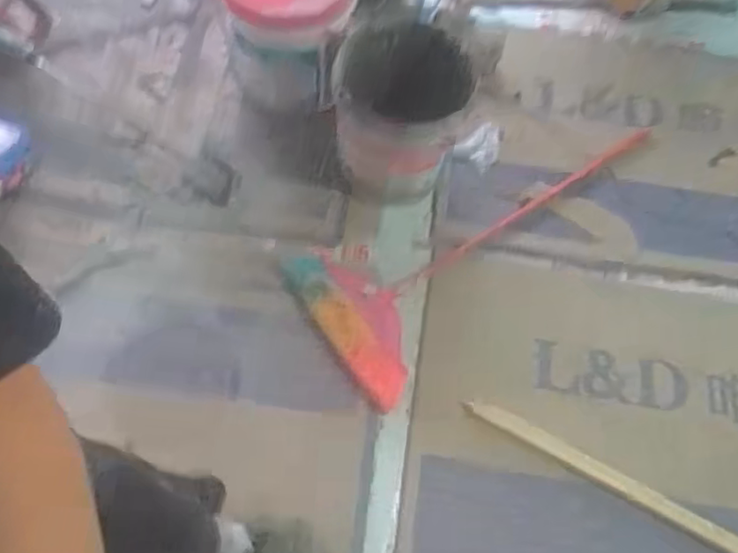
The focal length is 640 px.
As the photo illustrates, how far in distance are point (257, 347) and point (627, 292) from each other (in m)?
0.87

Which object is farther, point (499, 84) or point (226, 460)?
point (499, 84)

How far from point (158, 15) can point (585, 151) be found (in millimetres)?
1240

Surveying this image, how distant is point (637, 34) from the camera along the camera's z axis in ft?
5.46

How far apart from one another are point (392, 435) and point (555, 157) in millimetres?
840

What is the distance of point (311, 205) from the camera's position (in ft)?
5.13

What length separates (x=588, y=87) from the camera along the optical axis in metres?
1.58

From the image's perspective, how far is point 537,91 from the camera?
62.88 inches

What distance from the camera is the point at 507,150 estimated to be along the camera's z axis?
1.67 meters

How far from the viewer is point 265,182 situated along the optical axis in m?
1.58

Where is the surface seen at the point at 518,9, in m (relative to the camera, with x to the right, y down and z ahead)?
(0.377, -0.673, 1.600)

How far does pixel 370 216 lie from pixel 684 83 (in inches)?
37.21

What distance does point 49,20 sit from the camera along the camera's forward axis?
1.78 m

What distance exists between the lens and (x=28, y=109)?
5.319ft

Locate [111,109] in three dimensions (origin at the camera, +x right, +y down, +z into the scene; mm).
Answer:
(-660, -428, 1630)

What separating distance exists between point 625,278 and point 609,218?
14.7 cm

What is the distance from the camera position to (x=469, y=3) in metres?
1.58

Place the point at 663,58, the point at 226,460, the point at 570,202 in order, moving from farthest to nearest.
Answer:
the point at 663,58, the point at 570,202, the point at 226,460

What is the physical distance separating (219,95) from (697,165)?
1218 millimetres

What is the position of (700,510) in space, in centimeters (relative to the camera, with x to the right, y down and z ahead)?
(67.7, 47.8, 130.0)

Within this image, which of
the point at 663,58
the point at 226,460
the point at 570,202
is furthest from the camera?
the point at 663,58

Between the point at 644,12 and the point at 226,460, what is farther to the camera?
the point at 644,12

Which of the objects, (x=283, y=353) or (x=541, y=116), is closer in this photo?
(x=283, y=353)
